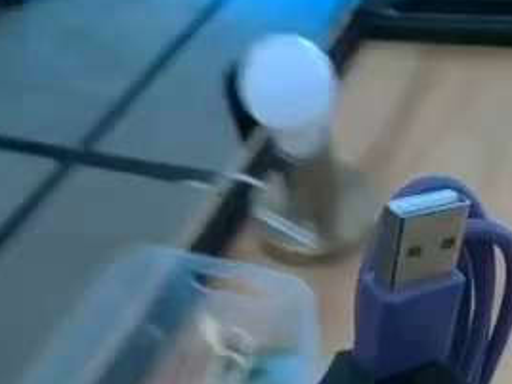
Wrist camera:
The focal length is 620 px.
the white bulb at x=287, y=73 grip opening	6.6cm
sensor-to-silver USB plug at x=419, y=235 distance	8.8cm
